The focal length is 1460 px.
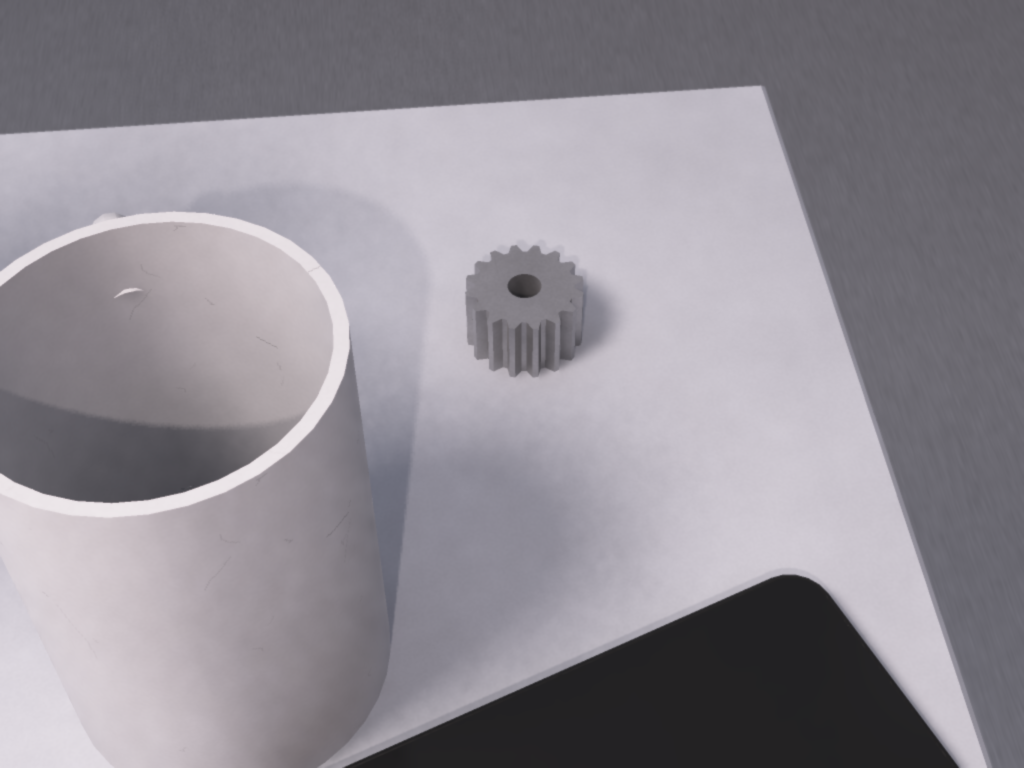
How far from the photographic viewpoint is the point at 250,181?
0.470m

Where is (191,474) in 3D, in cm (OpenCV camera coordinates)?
(-7.9, 2.2, 35.8)

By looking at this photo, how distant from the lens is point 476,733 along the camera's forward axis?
332mm

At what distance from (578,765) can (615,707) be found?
0.017 meters

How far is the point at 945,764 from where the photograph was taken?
0.326m

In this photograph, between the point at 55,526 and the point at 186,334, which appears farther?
the point at 186,334

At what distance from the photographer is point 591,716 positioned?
33.5 centimetres

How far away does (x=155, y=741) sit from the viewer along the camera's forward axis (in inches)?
12.25

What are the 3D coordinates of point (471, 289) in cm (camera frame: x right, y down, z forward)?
(-1.1, -2.7, 40.9)

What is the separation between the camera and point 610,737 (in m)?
0.331

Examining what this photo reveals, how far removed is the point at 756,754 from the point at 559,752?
0.044 metres

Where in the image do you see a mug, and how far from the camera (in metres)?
(222, 568), 0.266 metres

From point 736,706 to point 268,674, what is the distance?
110mm

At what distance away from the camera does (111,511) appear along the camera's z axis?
0.817 ft

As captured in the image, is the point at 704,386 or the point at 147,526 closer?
the point at 147,526

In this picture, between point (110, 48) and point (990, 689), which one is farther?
point (110, 48)

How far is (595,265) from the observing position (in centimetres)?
44.3

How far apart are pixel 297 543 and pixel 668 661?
0.109 meters
